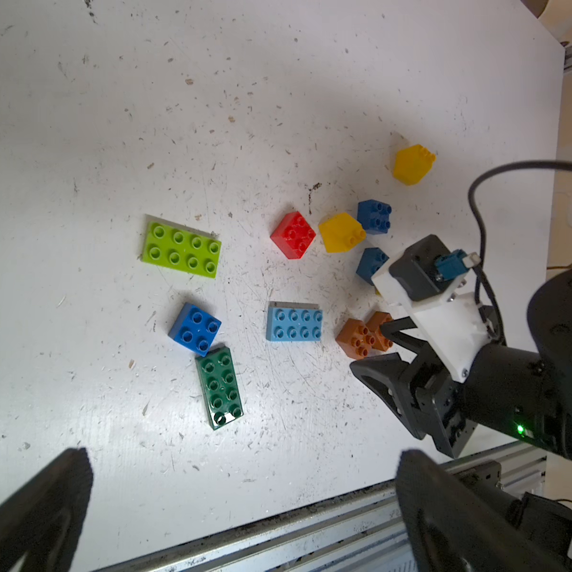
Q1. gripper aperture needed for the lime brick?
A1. Around 3.2 cm

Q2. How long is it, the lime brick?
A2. Around 6.3 cm

